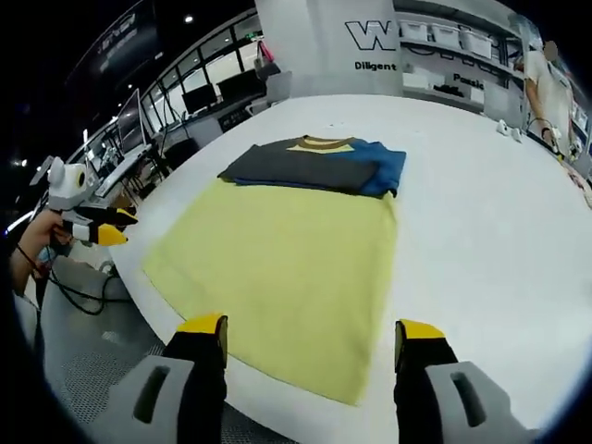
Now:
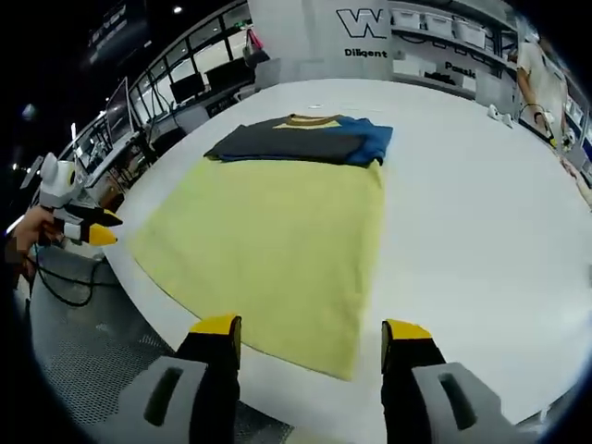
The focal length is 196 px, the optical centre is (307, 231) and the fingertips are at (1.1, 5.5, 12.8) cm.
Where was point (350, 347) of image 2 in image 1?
[360, 376]
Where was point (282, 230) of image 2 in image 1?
[296, 264]
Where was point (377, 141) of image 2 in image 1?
[391, 168]
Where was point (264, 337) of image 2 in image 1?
[276, 364]
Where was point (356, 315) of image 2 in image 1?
[366, 346]
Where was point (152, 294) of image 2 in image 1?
[164, 314]
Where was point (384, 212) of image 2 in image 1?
[396, 247]
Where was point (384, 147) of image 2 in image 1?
[397, 176]
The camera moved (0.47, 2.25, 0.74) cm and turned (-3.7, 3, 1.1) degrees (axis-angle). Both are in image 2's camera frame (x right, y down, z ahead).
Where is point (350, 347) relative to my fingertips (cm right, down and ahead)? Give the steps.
Match in image 1: (360, 376)
Lens distortion: too large to triangulate
Depth ≈ 12.2 cm
Right of the camera ≈ 3.1 cm
Down from the camera ≈ 8.4 cm
From the fingertips = (right, down, depth) - fingertips = (3.1, 8.4, 12.2) - (1.1, 5.5, 12.8) = (2.0, 2.9, -0.6) cm
Between the fingers? no
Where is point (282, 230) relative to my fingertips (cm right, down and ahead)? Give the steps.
Match in image 1: (296, 264)
Lens distortion: small
Corrected for the turn = (296, 264) rotated by (3.7, -3, -1.1) degrees = (286, 252)
Parallax in y = 252 - 230 = 22 px
Pixels from centre = 252 - 231 = 21 px
Depth = (focal length × move down - pixels from centre × move ahead) / parallax = (196 × 2.25 - 21 × 0.74) / 22 = (441 - 15.54) / 22 = 425.46 / 22 = 19.3 cm
Right of the camera = (x - centre x) × depth / focal length = (282 - 307) × 19.3 / 196 = -2.5 cm
Down from the camera = (y - centre y) × depth / focal length = (230 - 231) × 19.3 / 196 = -0.1 cm
From the fingertips = (right, down, depth) - fingertips = (-2.5, -0.1, 19.3) - (1.1, 5.5, 12.8) = (-3.6, -5.6, 6.5) cm
Between the fingers? no
